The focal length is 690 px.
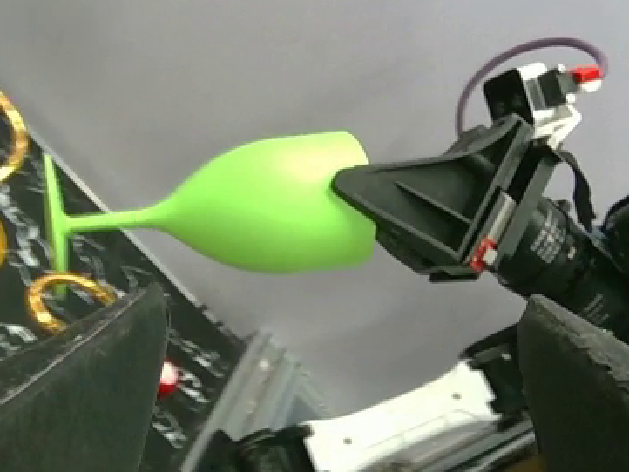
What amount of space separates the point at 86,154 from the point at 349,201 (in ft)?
1.891

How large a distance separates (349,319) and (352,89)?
0.992ft

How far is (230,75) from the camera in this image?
766 millimetres

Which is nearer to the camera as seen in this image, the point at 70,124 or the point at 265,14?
the point at 265,14

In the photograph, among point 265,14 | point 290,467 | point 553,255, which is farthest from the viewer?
point 265,14

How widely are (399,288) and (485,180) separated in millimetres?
471

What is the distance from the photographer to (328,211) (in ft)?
1.209

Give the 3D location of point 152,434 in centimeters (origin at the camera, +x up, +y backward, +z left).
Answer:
(-19.7, -69.1, 16.0)

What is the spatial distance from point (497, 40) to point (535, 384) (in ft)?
2.013

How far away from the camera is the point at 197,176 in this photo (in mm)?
374

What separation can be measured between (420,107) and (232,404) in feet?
1.303

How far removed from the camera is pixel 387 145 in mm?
763

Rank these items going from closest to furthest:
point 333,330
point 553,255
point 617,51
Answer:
point 553,255 → point 617,51 → point 333,330

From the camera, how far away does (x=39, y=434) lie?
0.092 metres

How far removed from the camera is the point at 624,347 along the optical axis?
0.106 metres

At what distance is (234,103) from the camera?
2.558 feet

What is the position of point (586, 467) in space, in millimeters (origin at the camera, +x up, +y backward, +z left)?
(-35, -103, -42)

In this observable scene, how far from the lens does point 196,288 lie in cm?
88.2

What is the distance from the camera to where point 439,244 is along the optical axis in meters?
0.365

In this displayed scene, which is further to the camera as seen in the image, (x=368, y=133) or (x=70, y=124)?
(x=70, y=124)

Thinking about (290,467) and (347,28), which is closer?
(290,467)

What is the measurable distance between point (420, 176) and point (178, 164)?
50.9cm

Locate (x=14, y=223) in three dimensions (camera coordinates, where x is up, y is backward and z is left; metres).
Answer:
(0.013, -0.710, 0.306)
